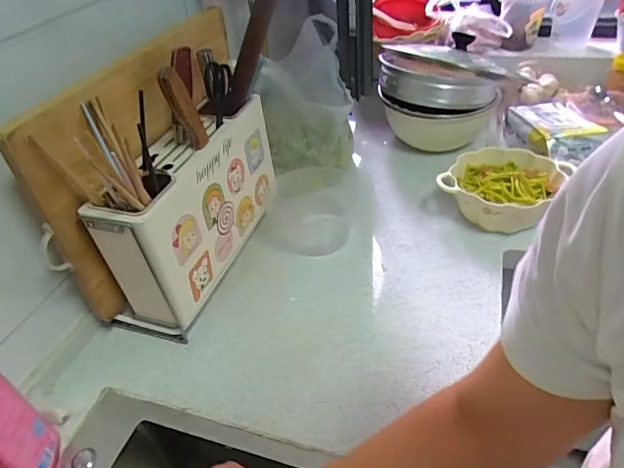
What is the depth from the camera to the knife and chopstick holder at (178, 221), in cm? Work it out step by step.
Edge pixels: (260, 100), (115, 317)
Physical span across the line of sight ≈ 42.2 cm
Span in pixels = √((260 - 115)² + (317 - 100)²) = 261 px
Focal length ≈ 450 px
Distance = focal length · physical span / span in pixels = 450 · 42.2 / 261 = 72.8 cm
